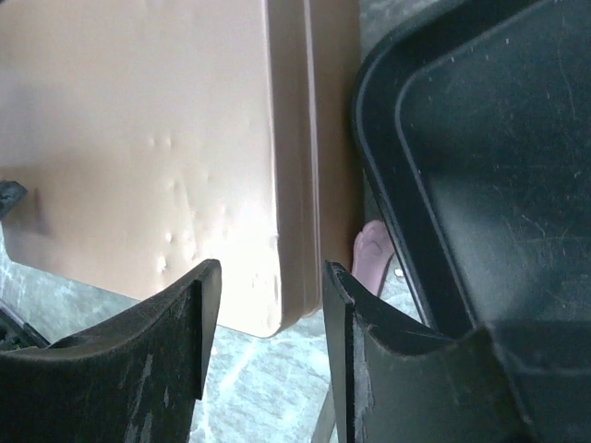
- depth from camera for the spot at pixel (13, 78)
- 28.4 centimetres
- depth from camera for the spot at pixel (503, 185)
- 18.2 centimetres
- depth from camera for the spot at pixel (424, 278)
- 19.1 centimetres
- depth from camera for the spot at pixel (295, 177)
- 16.8 centimetres
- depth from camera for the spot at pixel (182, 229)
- 20.0 centimetres
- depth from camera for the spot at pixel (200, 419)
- 33.8 centimetres
